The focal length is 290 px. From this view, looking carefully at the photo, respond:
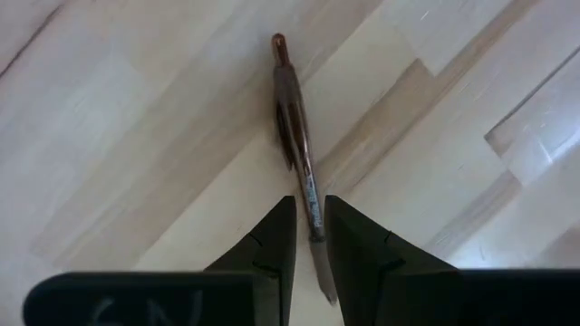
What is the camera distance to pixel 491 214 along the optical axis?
0.163 m

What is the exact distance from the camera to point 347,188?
0.484 ft

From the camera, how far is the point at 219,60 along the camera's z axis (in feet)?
0.413

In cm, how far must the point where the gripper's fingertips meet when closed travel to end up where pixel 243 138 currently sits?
5.0

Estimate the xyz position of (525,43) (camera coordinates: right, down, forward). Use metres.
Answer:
(0.115, -0.058, 0.142)

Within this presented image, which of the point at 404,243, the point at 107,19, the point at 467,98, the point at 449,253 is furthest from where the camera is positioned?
the point at 449,253

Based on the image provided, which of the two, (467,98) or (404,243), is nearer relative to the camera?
(404,243)

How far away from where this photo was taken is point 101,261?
0.140 metres

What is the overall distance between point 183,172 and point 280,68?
0.064m

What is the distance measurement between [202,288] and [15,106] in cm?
13.8

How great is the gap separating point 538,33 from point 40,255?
25.9 centimetres

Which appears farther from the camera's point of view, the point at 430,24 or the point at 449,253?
the point at 449,253

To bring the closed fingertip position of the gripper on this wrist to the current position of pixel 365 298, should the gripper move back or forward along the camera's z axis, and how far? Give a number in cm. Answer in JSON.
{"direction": "back", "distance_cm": 3.9}

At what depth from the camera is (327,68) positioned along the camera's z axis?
5.21 inches

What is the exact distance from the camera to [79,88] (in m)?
0.121

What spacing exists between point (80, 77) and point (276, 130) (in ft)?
0.277

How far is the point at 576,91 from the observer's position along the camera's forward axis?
5.97 inches

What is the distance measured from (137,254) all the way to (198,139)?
2.52 inches

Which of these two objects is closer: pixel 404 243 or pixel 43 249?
pixel 404 243

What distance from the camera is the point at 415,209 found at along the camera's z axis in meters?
0.156

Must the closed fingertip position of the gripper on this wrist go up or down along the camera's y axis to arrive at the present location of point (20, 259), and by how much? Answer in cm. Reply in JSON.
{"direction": "down", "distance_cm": 2.6}

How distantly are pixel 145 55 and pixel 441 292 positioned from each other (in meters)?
0.130

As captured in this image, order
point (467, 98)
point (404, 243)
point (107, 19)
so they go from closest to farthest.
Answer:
point (404, 243), point (107, 19), point (467, 98)

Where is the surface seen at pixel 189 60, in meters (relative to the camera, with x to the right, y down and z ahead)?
(-0.041, -0.043, 0.124)

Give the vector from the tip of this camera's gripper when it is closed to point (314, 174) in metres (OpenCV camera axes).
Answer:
(0.002, -0.013, 0.033)

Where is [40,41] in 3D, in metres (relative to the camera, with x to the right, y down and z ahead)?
(-0.098, -0.048, 0.116)

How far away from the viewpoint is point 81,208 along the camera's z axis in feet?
0.436
